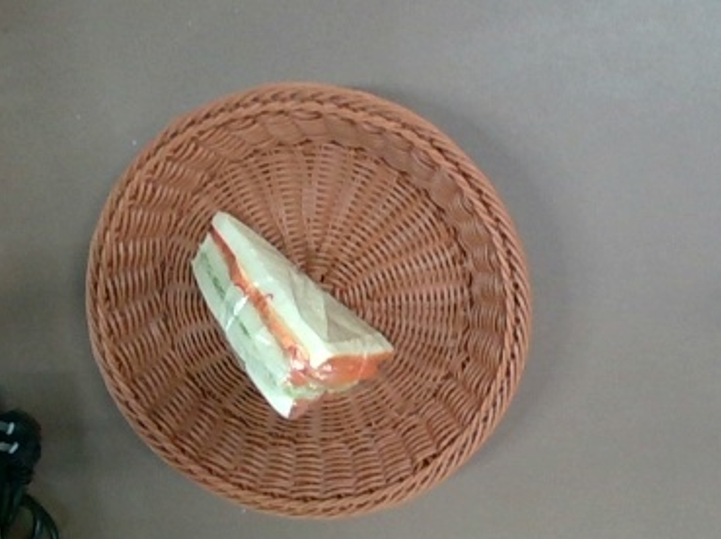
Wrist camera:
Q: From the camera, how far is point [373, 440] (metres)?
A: 0.544 m.
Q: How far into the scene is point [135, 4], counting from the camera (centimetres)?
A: 52.4 cm.
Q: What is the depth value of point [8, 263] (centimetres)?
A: 56.9 cm.
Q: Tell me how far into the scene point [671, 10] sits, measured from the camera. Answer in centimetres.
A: 48.9 cm.
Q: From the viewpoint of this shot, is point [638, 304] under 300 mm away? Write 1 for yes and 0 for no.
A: 0
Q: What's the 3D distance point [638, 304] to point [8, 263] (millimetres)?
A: 458 mm.
